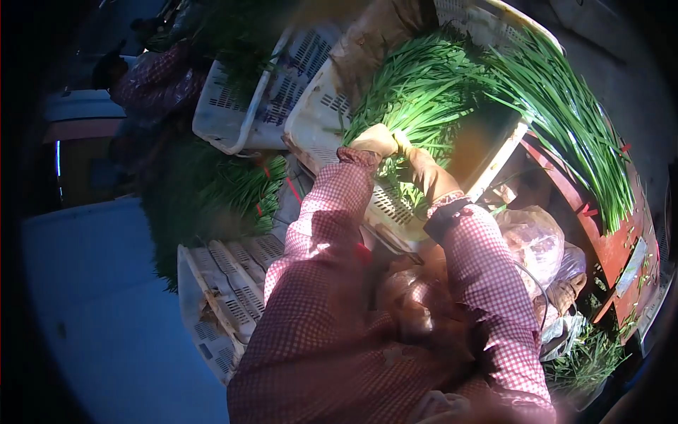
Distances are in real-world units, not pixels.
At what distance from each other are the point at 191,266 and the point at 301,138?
536mm

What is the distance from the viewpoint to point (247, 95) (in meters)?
0.545

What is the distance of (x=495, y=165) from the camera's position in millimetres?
342

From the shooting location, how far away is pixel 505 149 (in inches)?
12.90

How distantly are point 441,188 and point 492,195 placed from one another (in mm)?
284

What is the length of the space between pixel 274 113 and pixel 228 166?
1.068ft

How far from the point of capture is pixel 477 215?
26.6cm

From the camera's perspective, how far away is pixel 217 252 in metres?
0.686

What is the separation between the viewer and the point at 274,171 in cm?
92.4

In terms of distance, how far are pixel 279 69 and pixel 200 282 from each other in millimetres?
723

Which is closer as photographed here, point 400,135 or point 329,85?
point 400,135

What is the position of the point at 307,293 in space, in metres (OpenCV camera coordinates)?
(-0.052, 0.093, 0.234)

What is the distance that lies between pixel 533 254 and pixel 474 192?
16.3 cm

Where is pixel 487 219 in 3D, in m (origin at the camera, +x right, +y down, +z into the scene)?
(0.193, 0.010, 0.268)

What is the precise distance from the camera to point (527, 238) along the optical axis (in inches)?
11.66

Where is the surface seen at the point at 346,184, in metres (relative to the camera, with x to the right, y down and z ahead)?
(-0.010, -0.044, 0.339)

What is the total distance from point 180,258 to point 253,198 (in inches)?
15.60

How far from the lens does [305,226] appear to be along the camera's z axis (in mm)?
322

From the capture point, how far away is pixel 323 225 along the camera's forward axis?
1.031 feet
